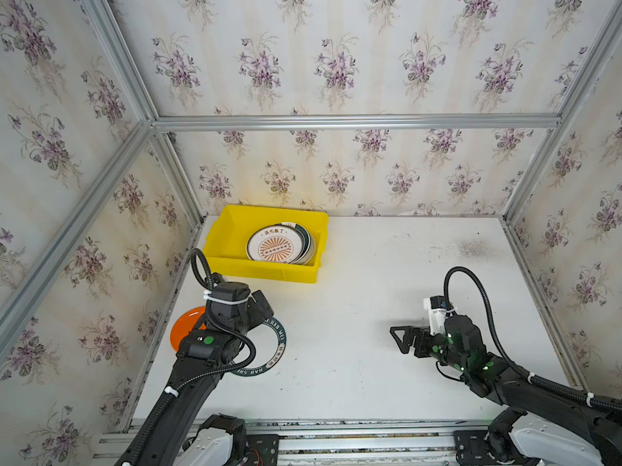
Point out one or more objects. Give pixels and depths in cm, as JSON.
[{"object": "green red ringed plate", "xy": [307, 252], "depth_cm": 106.7}, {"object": "orange sunburst pattern plate", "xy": [277, 243], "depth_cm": 108.0}, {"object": "aluminium base rail", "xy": [384, 441], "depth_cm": 76.8}, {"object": "aluminium frame", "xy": [13, 318], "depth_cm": 53.1}]
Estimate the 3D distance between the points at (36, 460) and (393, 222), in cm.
110.3
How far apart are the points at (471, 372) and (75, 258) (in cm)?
87.3
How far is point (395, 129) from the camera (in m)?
1.059
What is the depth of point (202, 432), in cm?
62.0
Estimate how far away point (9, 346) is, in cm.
52.2
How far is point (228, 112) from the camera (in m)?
1.016
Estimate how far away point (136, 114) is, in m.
0.911
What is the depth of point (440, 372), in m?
0.764
